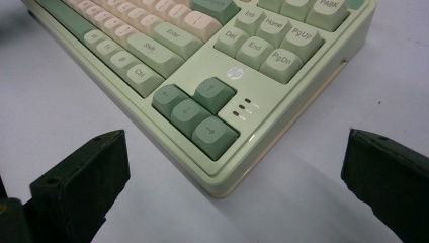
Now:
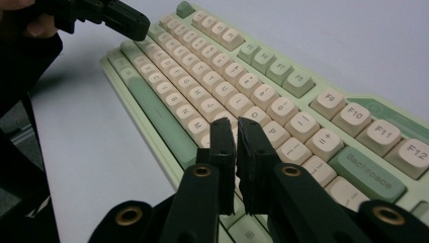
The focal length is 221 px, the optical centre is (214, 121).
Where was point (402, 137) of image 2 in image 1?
out of view
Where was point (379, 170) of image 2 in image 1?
out of view
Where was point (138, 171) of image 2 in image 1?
[53, 66]
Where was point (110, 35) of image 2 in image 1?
out of view
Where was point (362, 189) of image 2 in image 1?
[207, 14]
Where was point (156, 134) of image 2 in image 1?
[61, 27]
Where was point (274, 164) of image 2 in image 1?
on the gripper
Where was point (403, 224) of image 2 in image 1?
on the gripper
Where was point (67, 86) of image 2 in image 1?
out of view
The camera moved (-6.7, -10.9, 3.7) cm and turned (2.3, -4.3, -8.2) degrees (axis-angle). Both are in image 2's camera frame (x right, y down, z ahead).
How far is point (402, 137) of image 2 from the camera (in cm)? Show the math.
Match in image 1: out of view, so can't triangulate
Estimated depth: about 13.3 cm
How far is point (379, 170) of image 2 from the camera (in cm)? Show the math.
Match in image 1: out of view, so can't triangulate
Estimated depth: about 12.4 cm
